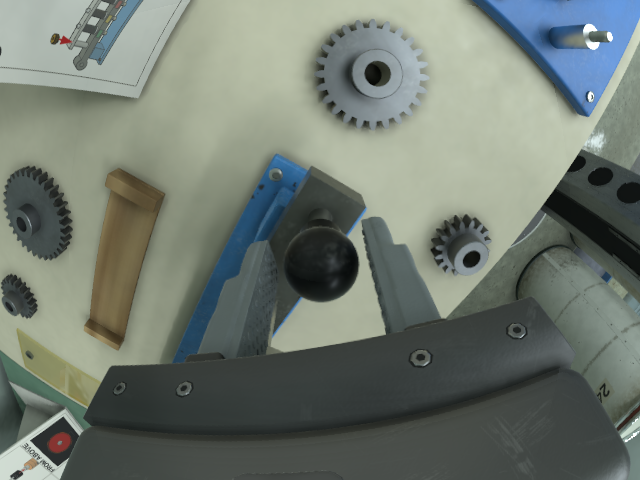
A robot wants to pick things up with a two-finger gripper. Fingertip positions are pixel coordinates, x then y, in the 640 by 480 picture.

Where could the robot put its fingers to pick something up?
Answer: [[429, 275], [489, 210]]

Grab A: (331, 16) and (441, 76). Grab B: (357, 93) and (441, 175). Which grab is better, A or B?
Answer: A

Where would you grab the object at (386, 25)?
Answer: [[307, 57], [430, 95]]

